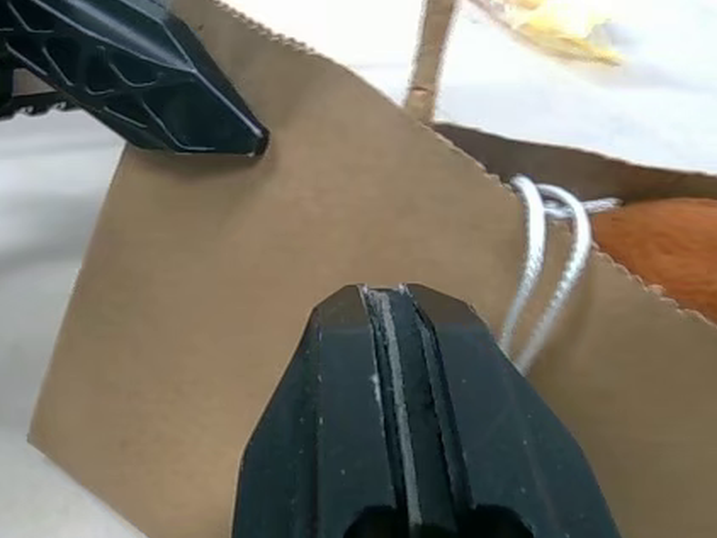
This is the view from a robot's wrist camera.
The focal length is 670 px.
* **pixel column 619, row 277 distance from viewpoint:** 112 millimeters
* **pixel column 276, row 452 camera depth:** 64 millimeters
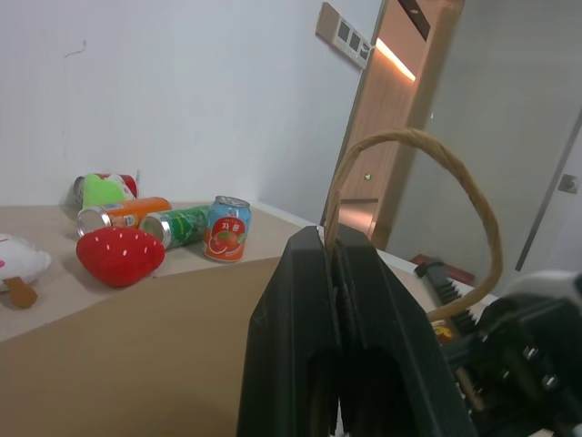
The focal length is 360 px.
* **pixel column 364, row 301 distance from viewpoint:** 64 millimeters
* **pixel column 122, row 180 camera depth:** 582 millimeters
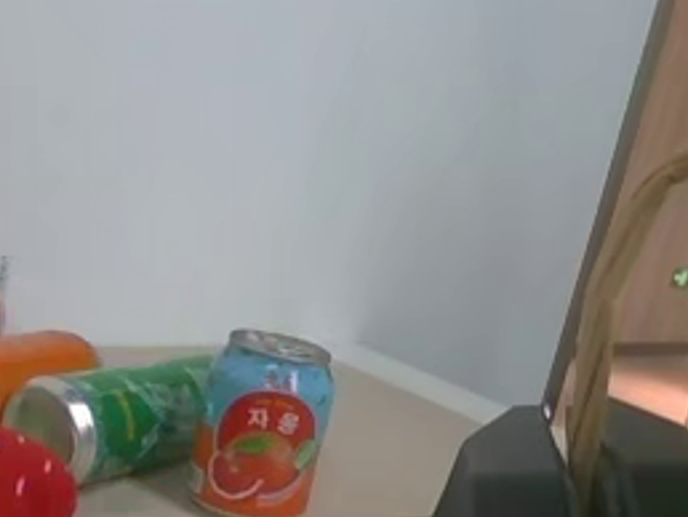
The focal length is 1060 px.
* **pixel column 33, row 294 distance from viewpoint:** 741 millimeters
* **pixel column 334, row 227 camera depth:** 960 millimeters
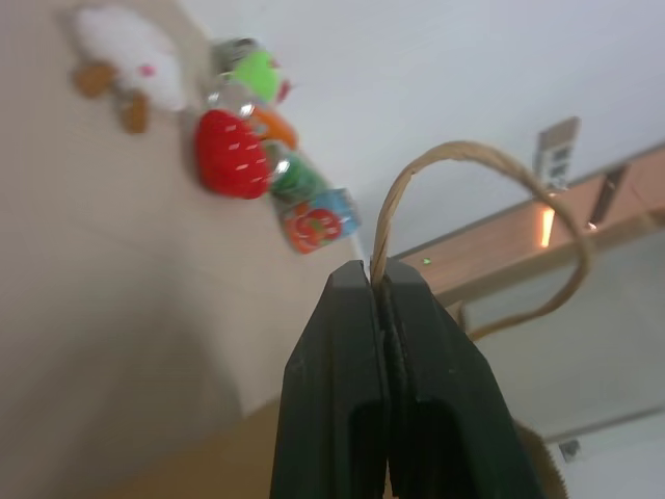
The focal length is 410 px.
* **pixel column 223, row 125 distance from viewpoint:** 366 millimeters
* **pixel column 388, row 468 camera depth:** 64 millimeters
